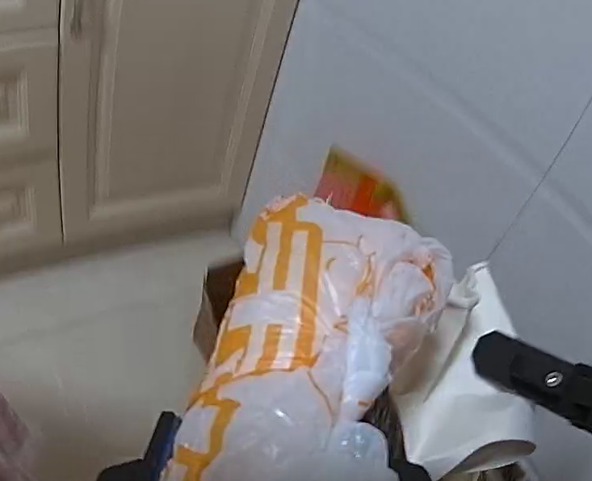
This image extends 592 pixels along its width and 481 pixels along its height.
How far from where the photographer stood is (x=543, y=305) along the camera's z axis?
0.56 m

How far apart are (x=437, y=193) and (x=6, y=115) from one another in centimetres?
66.6

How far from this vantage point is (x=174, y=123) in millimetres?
887

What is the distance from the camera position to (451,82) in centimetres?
61.5

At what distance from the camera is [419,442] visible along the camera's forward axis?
0.571ft

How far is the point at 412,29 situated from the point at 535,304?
40.5cm

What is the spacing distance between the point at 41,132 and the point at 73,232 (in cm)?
25.5

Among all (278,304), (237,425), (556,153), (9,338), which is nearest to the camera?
(237,425)

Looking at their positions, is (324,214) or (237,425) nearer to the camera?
(237,425)

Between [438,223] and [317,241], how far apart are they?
59.0 cm

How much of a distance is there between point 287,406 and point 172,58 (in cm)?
80.5

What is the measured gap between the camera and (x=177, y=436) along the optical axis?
91 mm

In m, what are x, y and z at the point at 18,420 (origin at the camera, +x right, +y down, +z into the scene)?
(-0.240, 0.151, 0.361)

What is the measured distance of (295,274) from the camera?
120 millimetres

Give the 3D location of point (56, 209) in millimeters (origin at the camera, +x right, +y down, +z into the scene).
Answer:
(-452, -68, 869)

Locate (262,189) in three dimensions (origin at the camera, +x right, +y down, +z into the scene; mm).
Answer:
(-71, -110, 1054)

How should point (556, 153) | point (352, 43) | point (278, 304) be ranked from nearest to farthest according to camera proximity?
1. point (278, 304)
2. point (556, 153)
3. point (352, 43)

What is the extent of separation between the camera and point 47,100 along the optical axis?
2.324 ft

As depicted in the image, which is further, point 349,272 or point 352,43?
point 352,43

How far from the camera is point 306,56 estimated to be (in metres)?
0.85

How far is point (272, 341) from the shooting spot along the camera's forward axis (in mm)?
105

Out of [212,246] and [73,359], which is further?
[212,246]

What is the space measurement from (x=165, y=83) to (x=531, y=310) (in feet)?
2.22
